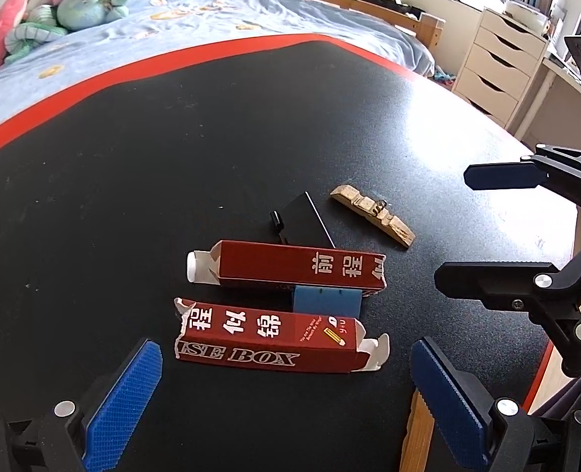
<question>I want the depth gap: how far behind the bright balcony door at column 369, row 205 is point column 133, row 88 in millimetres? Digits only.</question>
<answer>not in view</answer>
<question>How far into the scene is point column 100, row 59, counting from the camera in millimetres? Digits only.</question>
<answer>513</answer>
